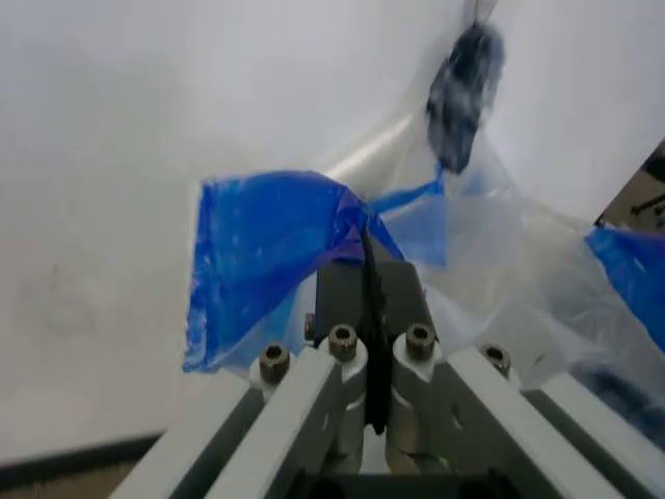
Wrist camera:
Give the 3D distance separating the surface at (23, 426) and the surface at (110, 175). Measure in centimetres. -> 31.8 centimetres.
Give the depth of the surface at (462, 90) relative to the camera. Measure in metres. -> 0.327 metres.
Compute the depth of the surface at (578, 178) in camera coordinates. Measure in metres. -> 0.544 metres.
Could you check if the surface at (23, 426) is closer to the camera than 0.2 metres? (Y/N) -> N.
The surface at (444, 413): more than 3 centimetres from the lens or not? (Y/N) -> Y.
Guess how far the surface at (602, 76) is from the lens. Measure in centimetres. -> 42.9 centimetres.
